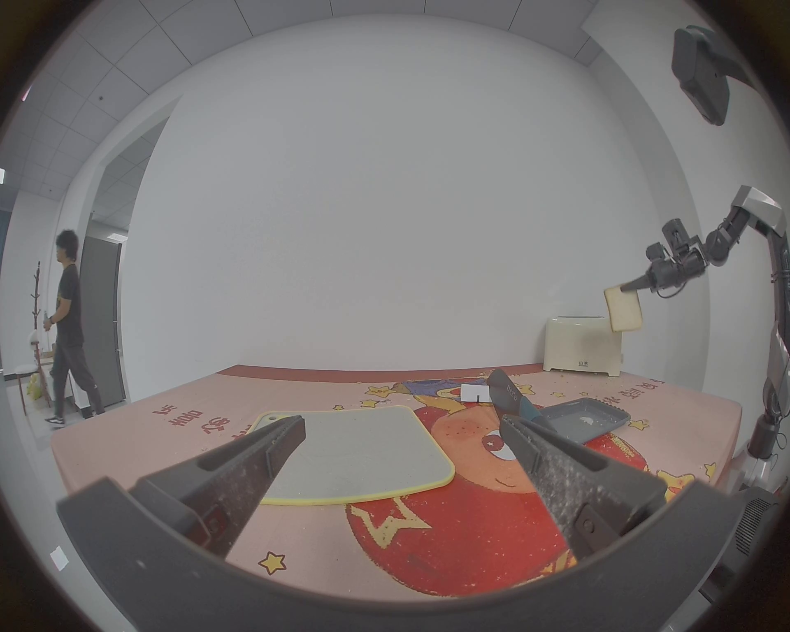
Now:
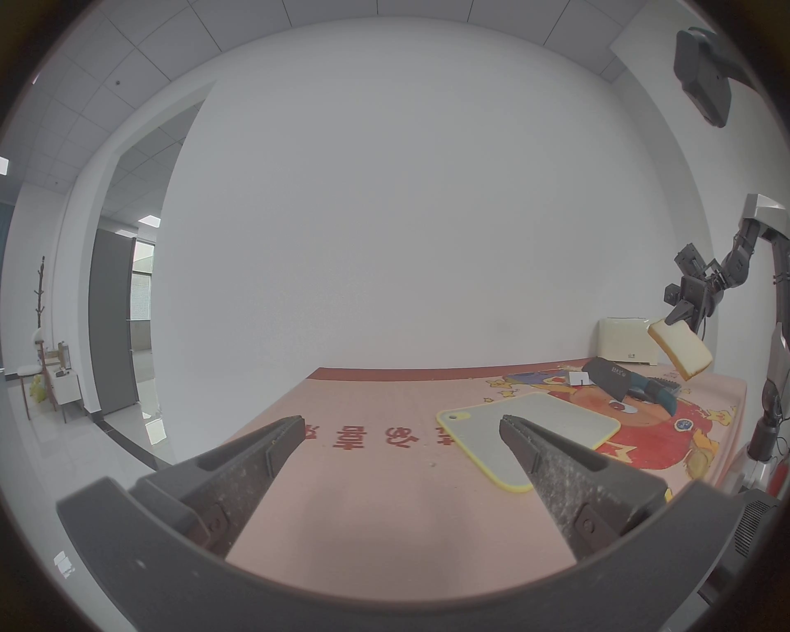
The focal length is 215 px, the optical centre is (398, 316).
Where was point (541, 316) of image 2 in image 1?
[464, 315]
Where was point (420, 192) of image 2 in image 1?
[327, 190]
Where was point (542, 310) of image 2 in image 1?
[466, 308]
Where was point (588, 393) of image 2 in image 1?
[470, 415]
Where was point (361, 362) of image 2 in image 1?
[270, 361]
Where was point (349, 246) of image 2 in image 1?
[260, 250]
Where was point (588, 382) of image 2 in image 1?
[486, 398]
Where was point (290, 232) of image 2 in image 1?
[215, 240]
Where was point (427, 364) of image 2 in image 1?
[331, 365]
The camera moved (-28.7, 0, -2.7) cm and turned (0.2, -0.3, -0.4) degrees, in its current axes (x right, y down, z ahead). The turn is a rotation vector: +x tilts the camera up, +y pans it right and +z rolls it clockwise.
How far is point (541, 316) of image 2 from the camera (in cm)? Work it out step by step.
In image 1: (464, 315)
Lens distortion: too large to triangulate
Depth ≈ 65.5 cm
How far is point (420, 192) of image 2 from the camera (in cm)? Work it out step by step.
In image 1: (327, 190)
Lens distortion: too large to triangulate
Depth ≈ 62.6 cm
